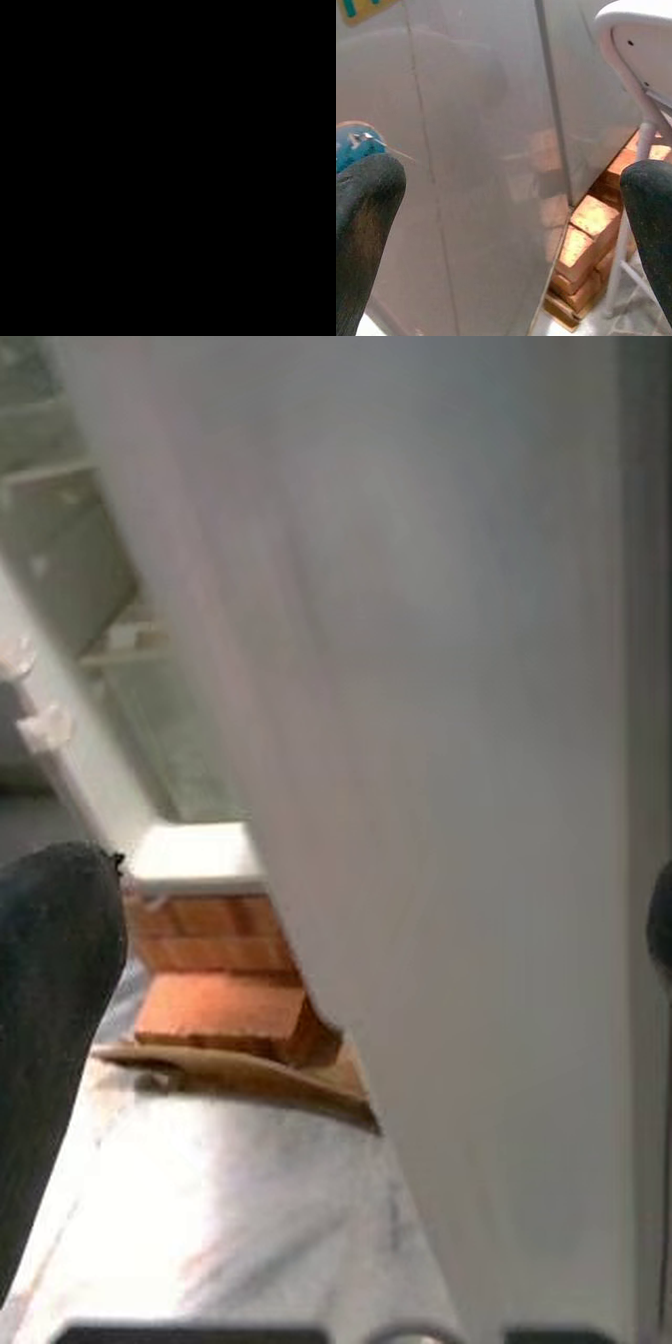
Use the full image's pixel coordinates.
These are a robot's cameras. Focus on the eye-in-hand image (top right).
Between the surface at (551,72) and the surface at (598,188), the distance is 421 mm.
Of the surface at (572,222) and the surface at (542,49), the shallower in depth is the surface at (542,49).
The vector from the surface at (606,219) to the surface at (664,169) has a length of 774 mm.
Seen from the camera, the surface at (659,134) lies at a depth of 564 mm.
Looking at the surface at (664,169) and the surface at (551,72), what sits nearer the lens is the surface at (664,169).
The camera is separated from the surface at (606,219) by 829 mm.
